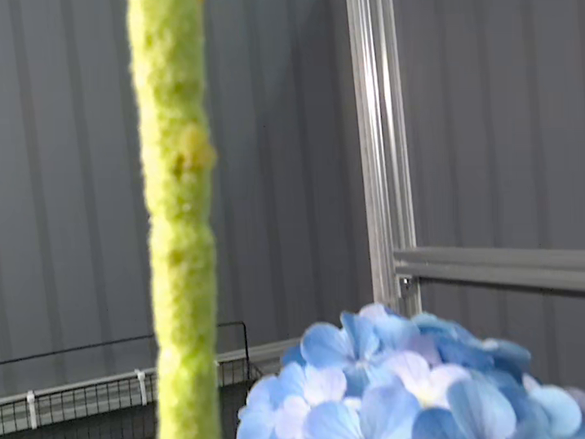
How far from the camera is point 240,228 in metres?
0.697

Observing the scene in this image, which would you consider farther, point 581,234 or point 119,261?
point 119,261

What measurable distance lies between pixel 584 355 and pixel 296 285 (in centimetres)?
31.7

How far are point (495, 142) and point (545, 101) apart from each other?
0.069 meters

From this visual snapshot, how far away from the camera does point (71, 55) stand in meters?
0.603

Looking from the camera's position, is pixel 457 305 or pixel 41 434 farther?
pixel 457 305

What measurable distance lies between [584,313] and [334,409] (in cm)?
45.1

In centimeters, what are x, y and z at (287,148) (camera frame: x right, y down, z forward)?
(-1.5, -8.4, 73.3)

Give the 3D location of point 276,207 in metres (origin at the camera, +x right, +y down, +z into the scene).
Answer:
(-0.029, -0.013, 0.722)

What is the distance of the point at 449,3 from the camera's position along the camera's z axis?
0.688m

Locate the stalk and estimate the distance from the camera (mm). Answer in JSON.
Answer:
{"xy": [179, 289], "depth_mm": 57}

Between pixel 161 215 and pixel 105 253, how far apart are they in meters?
0.597

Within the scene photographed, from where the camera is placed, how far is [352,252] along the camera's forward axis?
0.775m

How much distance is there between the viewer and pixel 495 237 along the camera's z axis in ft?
2.187

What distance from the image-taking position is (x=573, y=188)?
0.581 m

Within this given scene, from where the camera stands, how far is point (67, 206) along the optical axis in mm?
595

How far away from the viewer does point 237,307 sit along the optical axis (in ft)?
2.267

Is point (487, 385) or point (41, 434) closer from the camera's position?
point (487, 385)
